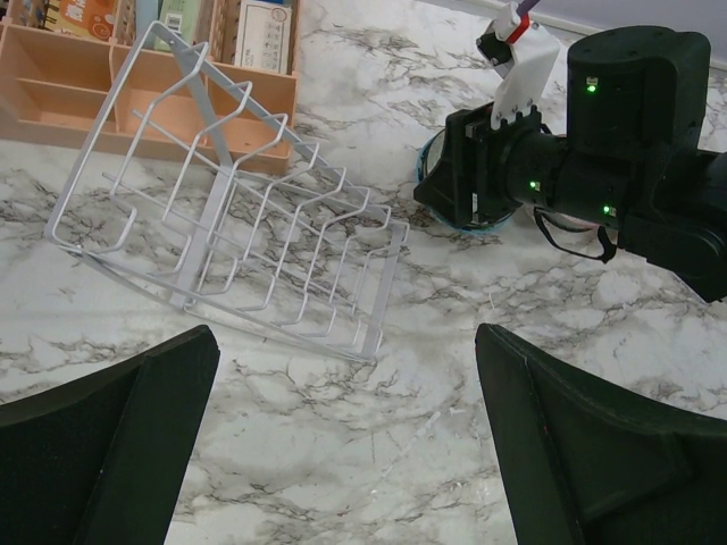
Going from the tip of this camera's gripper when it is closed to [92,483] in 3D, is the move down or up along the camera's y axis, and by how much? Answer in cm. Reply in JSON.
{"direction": "down", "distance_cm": 2.1}

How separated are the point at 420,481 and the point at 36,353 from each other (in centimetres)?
39.0

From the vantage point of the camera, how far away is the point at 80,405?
8.2cm

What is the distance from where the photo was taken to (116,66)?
0.394 meters

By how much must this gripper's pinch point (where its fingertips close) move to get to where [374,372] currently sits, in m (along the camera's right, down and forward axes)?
(0.014, 0.082, 0.326)

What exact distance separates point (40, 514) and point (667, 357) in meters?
0.675

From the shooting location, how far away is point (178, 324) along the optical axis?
43.6 cm

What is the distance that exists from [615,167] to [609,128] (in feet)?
0.104

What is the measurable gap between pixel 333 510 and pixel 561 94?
1.979 ft

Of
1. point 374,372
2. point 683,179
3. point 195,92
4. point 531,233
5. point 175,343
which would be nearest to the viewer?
point 175,343

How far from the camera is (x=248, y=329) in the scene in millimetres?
451

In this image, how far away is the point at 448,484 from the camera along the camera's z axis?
1.543ft

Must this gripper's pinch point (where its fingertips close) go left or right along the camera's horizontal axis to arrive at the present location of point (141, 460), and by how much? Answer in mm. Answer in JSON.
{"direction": "left", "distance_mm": 45}

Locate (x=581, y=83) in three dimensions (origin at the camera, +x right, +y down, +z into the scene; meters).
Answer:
(0.129, -0.118, 0.267)

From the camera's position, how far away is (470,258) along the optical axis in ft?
1.743

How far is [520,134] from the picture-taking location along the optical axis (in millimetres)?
354

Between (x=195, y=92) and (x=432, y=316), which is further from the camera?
(x=432, y=316)

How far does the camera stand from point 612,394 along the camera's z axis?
0.085m

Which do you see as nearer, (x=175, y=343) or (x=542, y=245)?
(x=175, y=343)

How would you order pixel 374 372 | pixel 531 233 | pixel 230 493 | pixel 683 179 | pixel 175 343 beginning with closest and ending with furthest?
pixel 175 343 → pixel 683 179 → pixel 230 493 → pixel 374 372 → pixel 531 233

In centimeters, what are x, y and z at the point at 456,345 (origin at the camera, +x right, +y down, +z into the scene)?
(10.0, 7.6, 50.4)

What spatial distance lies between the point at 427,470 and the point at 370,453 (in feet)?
0.213

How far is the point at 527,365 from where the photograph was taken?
0.339 feet

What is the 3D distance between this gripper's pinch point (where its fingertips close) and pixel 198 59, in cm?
22.3

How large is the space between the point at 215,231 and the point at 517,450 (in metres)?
0.406

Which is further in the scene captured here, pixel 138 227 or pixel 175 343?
pixel 138 227

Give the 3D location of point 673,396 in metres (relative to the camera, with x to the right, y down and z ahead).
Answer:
(0.391, 0.152, 0.564)
